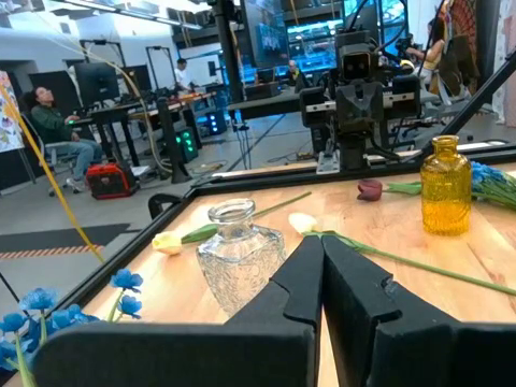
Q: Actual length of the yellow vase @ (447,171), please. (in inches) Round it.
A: 5
